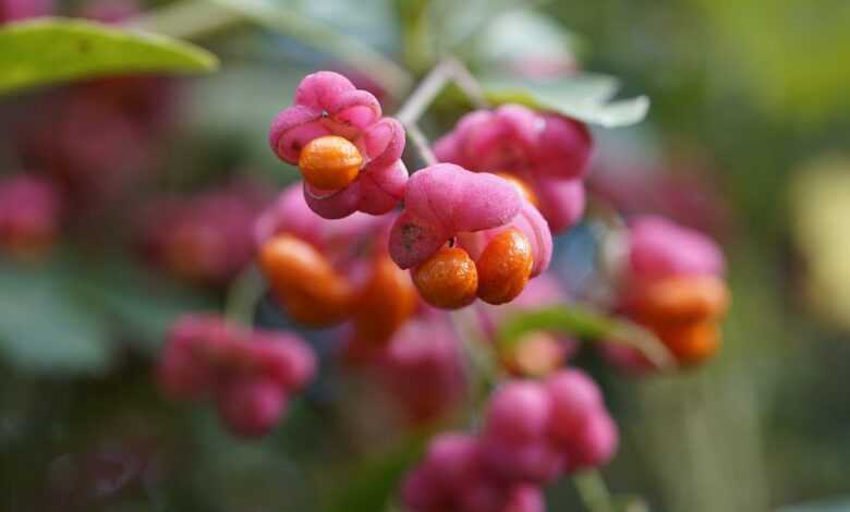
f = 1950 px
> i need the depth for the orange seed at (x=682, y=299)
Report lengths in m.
~0.200 m.
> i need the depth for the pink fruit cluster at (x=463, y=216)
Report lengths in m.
~0.147 m.
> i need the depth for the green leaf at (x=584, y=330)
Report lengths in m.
~0.188 m.
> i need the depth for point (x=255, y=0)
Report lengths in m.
~0.203 m.
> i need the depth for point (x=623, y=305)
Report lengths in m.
~0.207 m.
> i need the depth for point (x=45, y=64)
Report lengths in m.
~0.181 m.
